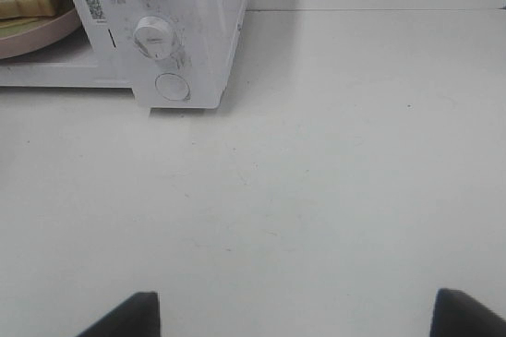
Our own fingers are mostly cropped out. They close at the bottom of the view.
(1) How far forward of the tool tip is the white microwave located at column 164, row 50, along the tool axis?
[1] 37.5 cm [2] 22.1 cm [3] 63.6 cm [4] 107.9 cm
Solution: [1]
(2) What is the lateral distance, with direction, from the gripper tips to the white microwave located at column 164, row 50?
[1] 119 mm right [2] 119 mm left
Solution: [2]
